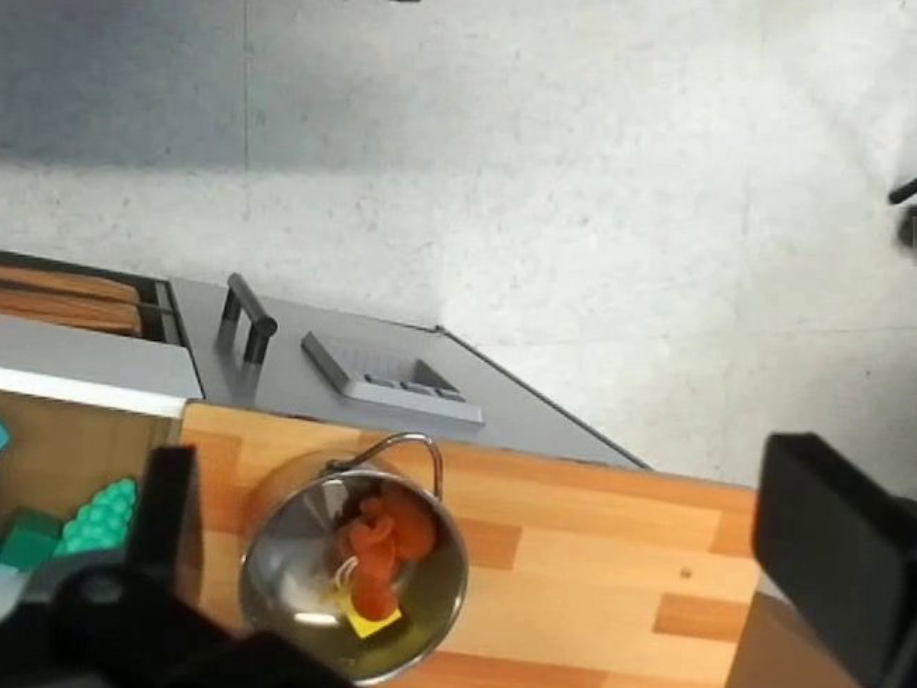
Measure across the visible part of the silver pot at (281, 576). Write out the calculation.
Physical size ≈ 12.5 cm
Opposite edges: (313, 478), (404, 671)
Apparent size = √((404 - 313)² + (671 - 478)²) = 213 px
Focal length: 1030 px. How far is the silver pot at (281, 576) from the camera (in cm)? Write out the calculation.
Distance from the camera = focal length · physical size / apparent size = 1030 · 12.5 / 213 = 60.4 cm
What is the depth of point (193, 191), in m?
1.14
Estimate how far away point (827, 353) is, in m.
1.30
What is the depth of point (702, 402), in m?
1.29
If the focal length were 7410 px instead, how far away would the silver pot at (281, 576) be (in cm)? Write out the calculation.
Distance from the camera = focal length · physical size / apparent size = 7410 · 12.5 / 213 = 434.9 cm
